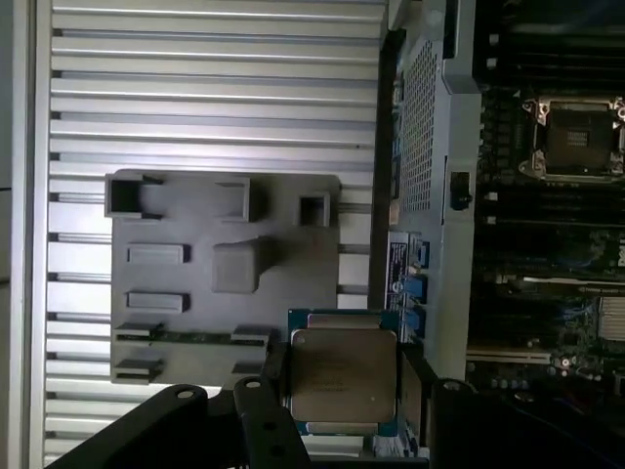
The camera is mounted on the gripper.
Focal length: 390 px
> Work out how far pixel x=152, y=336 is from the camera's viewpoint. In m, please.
0.356
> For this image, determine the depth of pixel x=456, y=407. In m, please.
0.102
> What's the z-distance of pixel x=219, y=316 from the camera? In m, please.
0.372
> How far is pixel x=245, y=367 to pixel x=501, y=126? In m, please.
0.323
